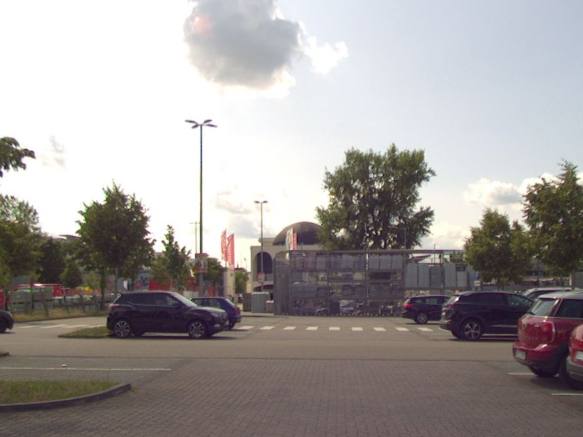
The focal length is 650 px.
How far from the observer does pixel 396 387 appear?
10461mm

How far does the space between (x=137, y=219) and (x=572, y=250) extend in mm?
16124

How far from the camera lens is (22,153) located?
994 centimetres

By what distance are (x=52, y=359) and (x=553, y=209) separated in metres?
17.3

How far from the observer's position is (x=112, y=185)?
1004 inches

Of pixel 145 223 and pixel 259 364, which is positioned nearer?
pixel 259 364

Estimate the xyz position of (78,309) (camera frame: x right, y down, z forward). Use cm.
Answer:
(-1539, 644, 4621)

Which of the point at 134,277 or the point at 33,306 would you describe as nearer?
the point at 33,306

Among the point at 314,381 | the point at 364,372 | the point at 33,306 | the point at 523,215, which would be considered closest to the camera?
the point at 314,381

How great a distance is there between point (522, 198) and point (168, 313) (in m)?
13.8

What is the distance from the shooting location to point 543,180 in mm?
23604

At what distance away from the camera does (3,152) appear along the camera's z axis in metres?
10.2

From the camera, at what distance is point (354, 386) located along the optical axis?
35.0 ft

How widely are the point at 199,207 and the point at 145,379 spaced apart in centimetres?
3088

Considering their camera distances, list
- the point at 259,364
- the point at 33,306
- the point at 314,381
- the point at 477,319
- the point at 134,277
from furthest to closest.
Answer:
1. the point at 134,277
2. the point at 33,306
3. the point at 477,319
4. the point at 259,364
5. the point at 314,381

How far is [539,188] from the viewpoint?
23762mm

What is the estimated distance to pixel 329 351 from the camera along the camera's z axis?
16599mm

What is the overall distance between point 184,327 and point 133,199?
20.8 ft

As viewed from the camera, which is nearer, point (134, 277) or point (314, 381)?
point (314, 381)

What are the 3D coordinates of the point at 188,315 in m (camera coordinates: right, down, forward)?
(-3.45, 3.16, 21.35)

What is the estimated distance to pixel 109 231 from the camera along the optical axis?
24396 mm

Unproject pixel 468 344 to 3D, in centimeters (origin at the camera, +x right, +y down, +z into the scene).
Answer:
(566, 391, 2042)

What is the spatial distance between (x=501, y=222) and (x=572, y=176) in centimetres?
989
